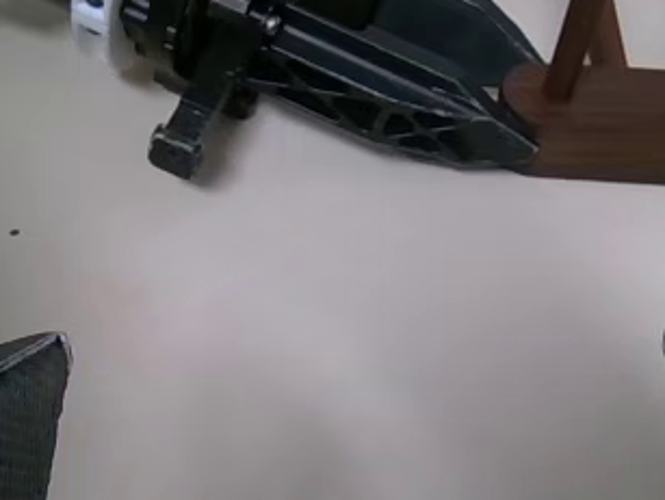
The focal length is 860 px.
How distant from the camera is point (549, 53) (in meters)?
0.274

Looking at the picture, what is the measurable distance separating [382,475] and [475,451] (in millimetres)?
22

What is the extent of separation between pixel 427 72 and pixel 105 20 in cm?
8.2

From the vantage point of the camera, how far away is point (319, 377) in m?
0.201

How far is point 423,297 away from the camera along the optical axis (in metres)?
0.215

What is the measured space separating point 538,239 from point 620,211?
0.084 ft

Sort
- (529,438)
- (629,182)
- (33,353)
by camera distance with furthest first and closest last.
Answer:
(629,182) > (529,438) > (33,353)

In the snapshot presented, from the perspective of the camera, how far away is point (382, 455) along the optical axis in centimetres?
19.0

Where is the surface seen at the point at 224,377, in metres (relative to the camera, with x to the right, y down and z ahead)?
(-0.026, 0.030, 0.200)

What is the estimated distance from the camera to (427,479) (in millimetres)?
187

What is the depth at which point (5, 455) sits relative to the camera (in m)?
0.078

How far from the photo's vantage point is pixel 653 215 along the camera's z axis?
23.4 centimetres

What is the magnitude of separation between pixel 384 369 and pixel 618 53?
121mm

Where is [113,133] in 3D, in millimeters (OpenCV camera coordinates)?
(-62, -33, 244)

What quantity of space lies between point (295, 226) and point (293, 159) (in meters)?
0.024

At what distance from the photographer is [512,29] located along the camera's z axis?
0.792 ft

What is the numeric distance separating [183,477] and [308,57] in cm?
10.8

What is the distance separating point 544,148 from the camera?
0.230 meters

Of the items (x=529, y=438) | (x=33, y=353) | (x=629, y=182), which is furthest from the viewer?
(x=629, y=182)

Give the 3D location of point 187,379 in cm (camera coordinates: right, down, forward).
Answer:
(-3.4, 3.1, 19.9)

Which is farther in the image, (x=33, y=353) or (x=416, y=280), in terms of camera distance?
(x=416, y=280)

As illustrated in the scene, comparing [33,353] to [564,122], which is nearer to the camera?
[33,353]
